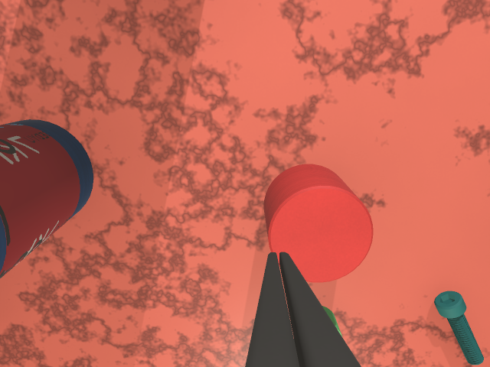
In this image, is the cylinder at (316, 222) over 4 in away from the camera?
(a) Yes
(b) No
a
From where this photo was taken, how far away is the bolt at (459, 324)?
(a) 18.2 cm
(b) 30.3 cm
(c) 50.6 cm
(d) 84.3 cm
a
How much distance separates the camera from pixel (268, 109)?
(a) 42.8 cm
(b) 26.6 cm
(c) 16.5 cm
c
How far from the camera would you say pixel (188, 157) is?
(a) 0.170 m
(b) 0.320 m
a
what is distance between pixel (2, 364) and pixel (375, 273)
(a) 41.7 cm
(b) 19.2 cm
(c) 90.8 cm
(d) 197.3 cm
b
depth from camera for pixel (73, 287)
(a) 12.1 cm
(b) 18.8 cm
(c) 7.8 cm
b
